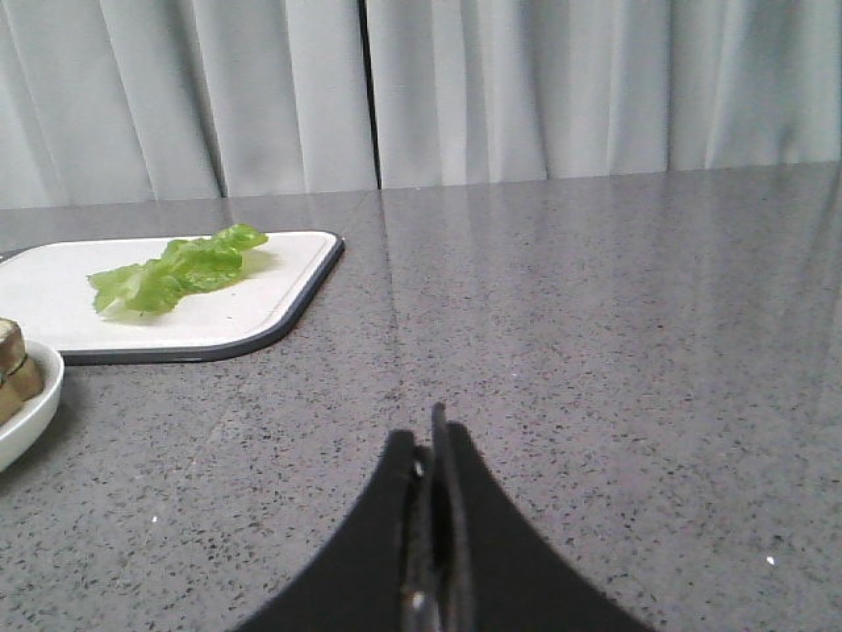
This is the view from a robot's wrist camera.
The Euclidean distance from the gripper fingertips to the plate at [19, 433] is 25.1cm.
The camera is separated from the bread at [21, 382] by 34.3cm.
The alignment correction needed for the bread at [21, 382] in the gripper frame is 21.2cm to the left and 9.0cm down.
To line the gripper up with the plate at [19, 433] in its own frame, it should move 18.0cm to the left and 8.6cm down.
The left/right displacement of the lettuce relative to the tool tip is 17.4cm to the left.
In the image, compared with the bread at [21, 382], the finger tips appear lower.
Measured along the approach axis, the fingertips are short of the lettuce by 36.9cm.
